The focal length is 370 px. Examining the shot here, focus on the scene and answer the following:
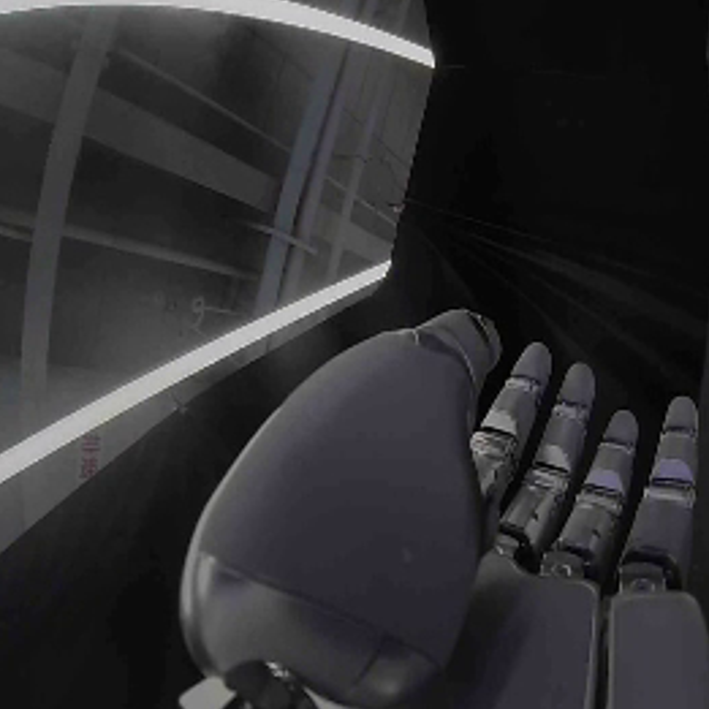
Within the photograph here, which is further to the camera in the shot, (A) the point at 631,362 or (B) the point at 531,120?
(B) the point at 531,120

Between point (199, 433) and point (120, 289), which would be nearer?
point (199, 433)

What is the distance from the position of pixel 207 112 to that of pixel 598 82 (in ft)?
6.759

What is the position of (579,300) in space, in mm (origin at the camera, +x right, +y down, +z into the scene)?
(651, -122, 950)

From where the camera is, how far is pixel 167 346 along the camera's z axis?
232.3 cm

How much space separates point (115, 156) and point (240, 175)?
777 millimetres

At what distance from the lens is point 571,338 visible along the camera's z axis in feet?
2.967

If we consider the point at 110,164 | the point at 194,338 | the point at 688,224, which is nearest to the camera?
the point at 688,224

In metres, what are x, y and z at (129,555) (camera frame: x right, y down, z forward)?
(-0.433, 0.306, 0.613)

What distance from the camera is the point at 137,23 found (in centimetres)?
153.4

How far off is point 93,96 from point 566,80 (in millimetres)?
2101

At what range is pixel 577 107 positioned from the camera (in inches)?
39.66

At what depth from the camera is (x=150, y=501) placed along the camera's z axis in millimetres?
717

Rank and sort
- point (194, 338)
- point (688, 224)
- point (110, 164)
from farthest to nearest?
point (194, 338) → point (110, 164) → point (688, 224)

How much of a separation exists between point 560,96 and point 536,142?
0.168 m

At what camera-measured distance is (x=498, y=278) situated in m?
1.131

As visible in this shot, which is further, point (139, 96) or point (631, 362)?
point (139, 96)

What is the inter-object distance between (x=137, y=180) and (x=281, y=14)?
109.4cm

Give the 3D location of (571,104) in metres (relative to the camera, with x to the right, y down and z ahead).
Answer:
(0.734, -0.691, 1.024)

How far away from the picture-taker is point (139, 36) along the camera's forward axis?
5.161ft

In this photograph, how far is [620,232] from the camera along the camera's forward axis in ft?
2.984

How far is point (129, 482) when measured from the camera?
75.8 centimetres

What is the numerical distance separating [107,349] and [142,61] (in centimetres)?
136.6
